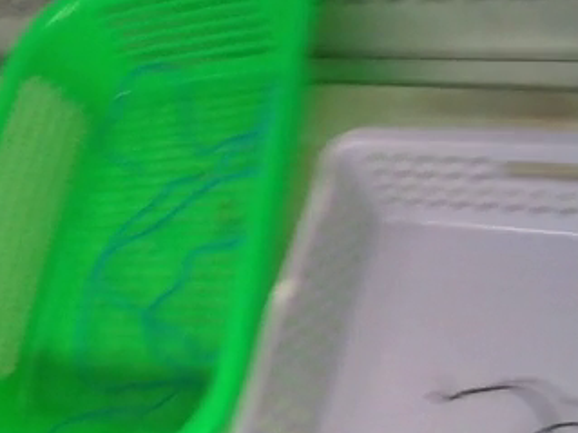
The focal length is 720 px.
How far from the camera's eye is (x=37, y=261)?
1.822ft

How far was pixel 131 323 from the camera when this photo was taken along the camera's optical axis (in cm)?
51.5

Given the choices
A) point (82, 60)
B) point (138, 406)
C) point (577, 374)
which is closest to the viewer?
point (577, 374)

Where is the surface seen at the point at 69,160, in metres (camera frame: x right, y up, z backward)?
(-0.187, 0.048, -0.599)

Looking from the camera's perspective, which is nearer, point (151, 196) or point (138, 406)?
point (138, 406)

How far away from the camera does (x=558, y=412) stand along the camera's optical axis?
15.14 inches

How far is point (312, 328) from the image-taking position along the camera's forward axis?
42.1 centimetres

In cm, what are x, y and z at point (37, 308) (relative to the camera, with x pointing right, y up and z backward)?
(-19.9, -7.3, -54.5)

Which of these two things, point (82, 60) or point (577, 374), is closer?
point (577, 374)

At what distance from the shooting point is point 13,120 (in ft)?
1.82

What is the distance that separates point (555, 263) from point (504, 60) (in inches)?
6.60

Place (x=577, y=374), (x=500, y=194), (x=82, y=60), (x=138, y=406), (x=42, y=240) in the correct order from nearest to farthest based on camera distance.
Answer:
(x=577, y=374)
(x=500, y=194)
(x=138, y=406)
(x=42, y=240)
(x=82, y=60)

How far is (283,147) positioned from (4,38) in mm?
474

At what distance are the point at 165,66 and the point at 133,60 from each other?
0.03m

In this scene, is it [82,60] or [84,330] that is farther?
[82,60]

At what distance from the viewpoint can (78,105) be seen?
0.62 m

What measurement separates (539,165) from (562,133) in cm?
2.1

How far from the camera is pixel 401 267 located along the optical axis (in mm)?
461

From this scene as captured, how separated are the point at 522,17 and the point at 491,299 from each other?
19.7 centimetres

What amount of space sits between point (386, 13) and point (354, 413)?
0.29 metres

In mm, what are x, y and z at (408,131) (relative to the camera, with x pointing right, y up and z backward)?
(65, 46, -409)

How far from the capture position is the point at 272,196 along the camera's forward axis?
406 mm

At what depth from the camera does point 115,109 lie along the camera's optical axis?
2.074 feet
